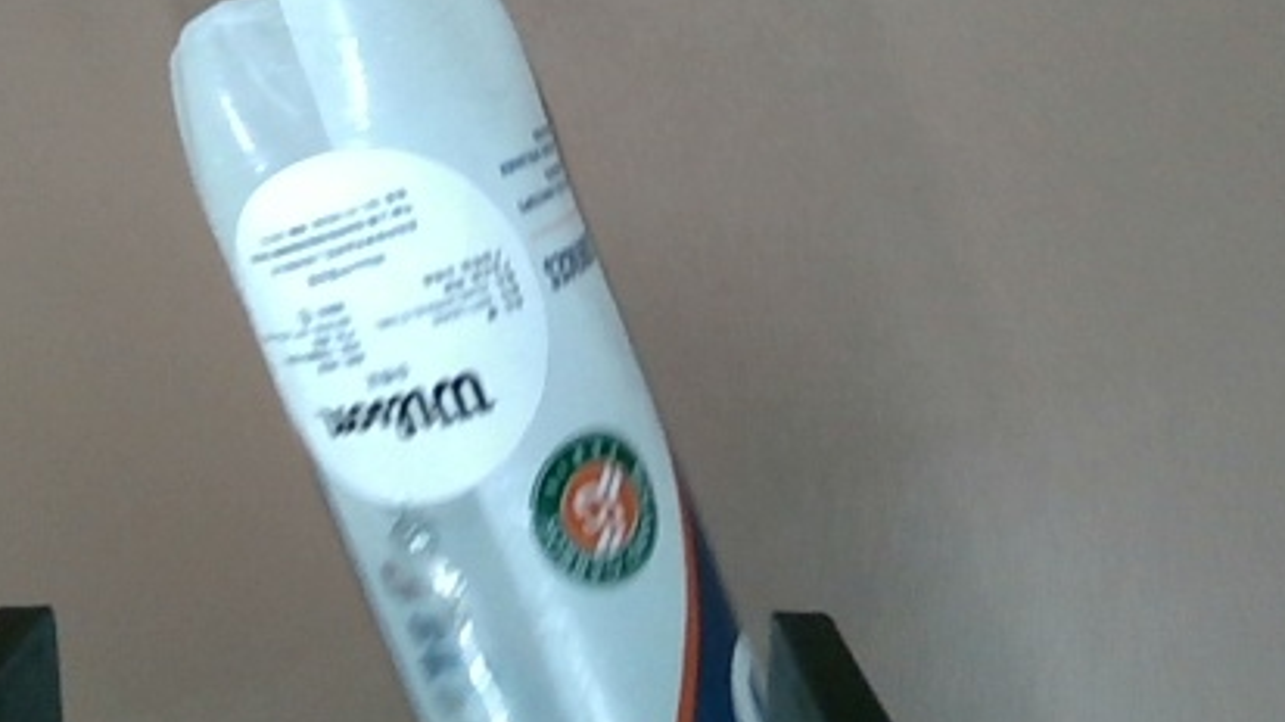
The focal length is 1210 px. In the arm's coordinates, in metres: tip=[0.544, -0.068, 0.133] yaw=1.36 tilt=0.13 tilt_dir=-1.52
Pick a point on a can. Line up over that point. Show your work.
Can: pixel (452, 496)
Where the gripper would land: (479, 510)
Gap right in the image: about -0.006 m
Gap up in the image: about 0.003 m
Image right, in the arm's axes = (cos(yaw), sin(yaw)) = (cos(1.36), sin(1.36)) = (0.209, 0.978)
Image up, in the arm's axes = (-sin(yaw), cos(yaw)) = (-0.978, 0.209)
Move = gap right * image right + gap up * image up = -0.006 * (0.209, 0.978) + 0.003 * (-0.978, 0.209) = (-0.004, -0.005) m
New position = tip + move = (0.544, -0.068) + (-0.004, -0.005) = (0.540, -0.073) m
Distance to move = sqrt((-0.004)^2 + (-0.005)^2) = 0.006 m
Lined up already (within 0.02 m)? 0.006 < 0.02, so yes
